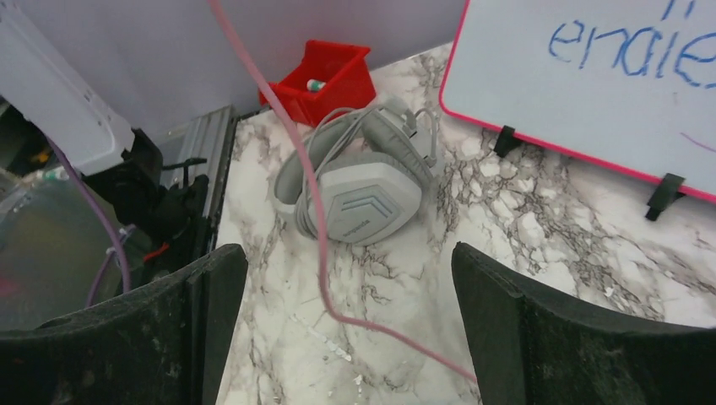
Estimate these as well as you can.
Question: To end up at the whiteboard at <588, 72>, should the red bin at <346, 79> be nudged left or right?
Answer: Right

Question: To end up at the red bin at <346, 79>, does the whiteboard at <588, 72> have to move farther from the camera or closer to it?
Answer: Farther

